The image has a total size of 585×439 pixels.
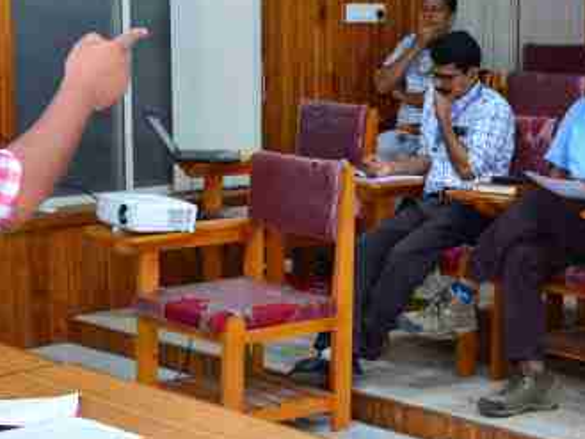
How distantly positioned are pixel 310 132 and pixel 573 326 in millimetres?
1263

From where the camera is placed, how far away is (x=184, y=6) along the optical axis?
6.88 m

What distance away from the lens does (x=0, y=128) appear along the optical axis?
6.15 metres

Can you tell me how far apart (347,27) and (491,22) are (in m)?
1.32

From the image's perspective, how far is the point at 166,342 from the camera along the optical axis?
5848mm

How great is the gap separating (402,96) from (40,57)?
1.66 m

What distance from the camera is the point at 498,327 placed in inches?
197

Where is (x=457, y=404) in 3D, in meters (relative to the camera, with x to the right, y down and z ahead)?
(0.52, 0.58, 4.82)

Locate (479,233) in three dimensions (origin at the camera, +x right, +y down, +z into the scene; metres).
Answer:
(0.63, 0.05, 5.15)

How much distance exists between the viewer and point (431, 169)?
214 inches

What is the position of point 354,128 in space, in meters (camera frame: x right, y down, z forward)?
(0.23, -0.34, 5.70)

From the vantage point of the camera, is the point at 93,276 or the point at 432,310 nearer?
the point at 432,310

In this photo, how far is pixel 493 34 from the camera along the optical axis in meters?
8.38

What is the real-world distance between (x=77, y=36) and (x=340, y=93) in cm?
136

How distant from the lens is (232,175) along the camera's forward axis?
6.96m

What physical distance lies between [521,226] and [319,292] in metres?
0.74

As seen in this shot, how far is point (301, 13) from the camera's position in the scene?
23.4 feet

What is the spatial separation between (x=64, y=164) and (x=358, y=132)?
404cm

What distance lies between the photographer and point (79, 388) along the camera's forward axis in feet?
9.09
